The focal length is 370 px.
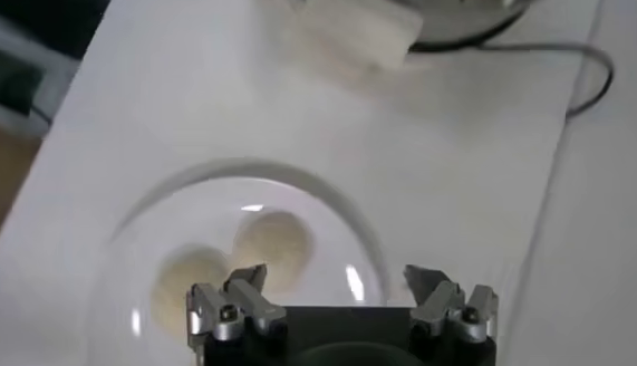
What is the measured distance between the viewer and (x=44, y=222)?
0.371 meters

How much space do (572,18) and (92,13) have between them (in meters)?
0.951

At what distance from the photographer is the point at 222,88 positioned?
0.411m

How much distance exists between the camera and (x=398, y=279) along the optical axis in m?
0.427

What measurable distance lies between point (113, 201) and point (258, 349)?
31.8cm

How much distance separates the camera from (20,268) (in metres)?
0.364

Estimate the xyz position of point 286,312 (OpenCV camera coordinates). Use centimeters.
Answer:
(-1.3, 5.3, 14.8)

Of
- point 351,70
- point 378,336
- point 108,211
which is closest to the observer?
point 378,336

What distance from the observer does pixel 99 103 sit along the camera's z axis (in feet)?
1.279

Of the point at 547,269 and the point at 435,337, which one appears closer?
the point at 435,337

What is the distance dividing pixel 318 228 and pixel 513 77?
32.2 cm

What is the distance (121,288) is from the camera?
14.76 inches

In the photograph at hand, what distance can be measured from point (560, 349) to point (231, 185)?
0.450 m

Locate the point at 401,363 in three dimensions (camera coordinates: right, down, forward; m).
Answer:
(0.029, 0.063, 0.126)

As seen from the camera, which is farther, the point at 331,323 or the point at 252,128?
the point at 252,128

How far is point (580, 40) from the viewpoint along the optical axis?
1.641 ft

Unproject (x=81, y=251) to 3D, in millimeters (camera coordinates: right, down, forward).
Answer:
(-244, 71, 374)

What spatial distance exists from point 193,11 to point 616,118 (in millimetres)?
560

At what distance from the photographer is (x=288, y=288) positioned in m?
0.405

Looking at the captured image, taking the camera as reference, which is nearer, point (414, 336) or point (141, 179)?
point (414, 336)

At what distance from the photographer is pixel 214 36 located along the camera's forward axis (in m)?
0.415

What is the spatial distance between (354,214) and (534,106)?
28.3 centimetres

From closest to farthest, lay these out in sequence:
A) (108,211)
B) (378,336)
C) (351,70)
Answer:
(378,336) → (108,211) → (351,70)
